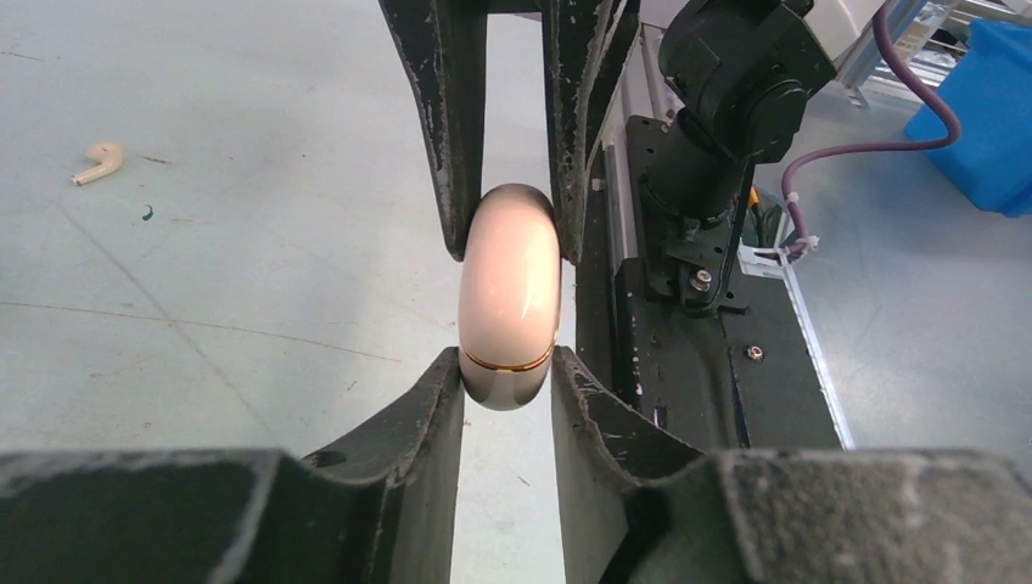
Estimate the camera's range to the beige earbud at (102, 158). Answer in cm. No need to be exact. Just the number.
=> 31
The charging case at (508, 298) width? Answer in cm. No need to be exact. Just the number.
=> 2
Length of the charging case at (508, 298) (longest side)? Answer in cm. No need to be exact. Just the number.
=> 5
